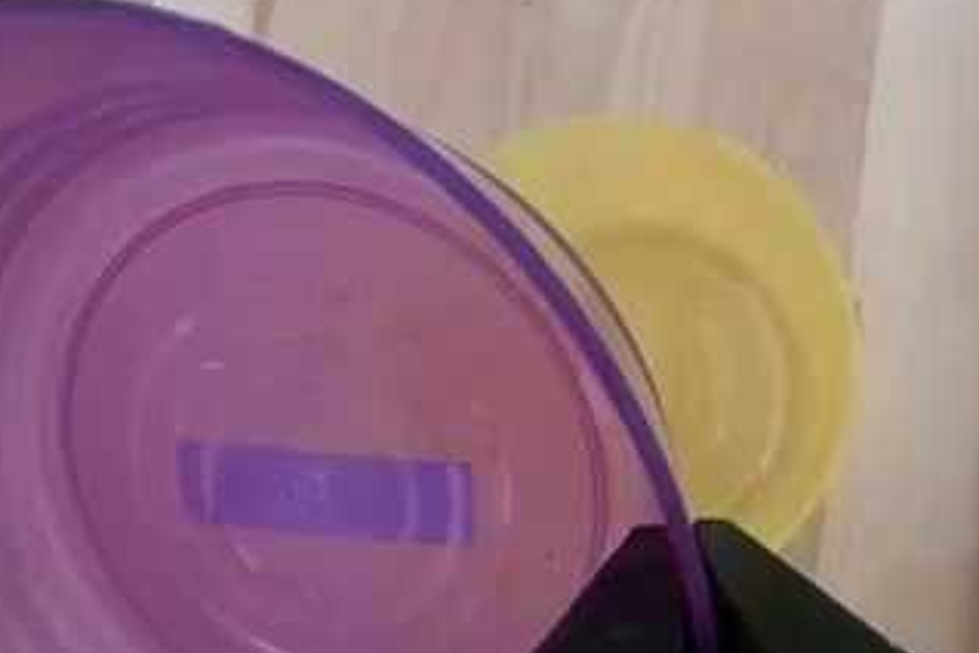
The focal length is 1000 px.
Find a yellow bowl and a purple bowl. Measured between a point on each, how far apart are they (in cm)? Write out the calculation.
Yellow bowl: at (697, 235), depth ≈ 26.7 cm
Purple bowl: at (133, 460), depth ≈ 13.5 cm
Difference in the image plane ≈ 10.7 cm
Depth difference = 26.7 - 13.5 = 13.2 cm
Straight-line distance = sqrt(difference in the image plane^2 + depth difference^2) = sqrt(10.7^2 + 13.2^2) = 17.0 cm
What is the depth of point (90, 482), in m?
0.136
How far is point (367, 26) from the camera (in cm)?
31.2
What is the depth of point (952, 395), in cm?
24.9
